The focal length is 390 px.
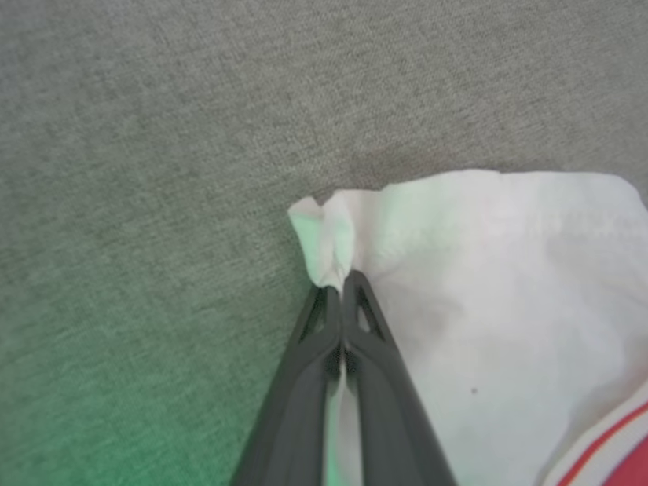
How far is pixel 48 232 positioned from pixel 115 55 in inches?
2.19

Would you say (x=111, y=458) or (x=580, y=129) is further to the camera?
(x=580, y=129)

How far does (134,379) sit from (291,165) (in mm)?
74

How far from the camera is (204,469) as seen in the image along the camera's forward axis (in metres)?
0.109

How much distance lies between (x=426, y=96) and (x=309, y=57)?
0.043m

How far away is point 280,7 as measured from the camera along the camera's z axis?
0.126m

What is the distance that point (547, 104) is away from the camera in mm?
143

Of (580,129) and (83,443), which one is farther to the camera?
(580,129)

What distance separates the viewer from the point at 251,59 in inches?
4.80

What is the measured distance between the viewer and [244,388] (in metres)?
0.112

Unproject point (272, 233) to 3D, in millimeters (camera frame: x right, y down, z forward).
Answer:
(-15, -3, 116)

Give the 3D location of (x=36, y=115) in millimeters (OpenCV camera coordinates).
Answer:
(-81, -36, 108)

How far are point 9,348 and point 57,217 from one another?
0.035 meters

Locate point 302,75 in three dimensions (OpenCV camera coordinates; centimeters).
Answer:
(-0.7, -5.5, 12.4)

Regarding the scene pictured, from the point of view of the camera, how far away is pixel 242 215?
0.115m

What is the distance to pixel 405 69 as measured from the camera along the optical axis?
0.432 feet

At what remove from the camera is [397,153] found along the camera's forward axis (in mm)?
127

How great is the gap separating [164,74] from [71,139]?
0.032 m

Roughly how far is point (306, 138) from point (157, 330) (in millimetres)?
71

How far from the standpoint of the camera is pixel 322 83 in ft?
0.410
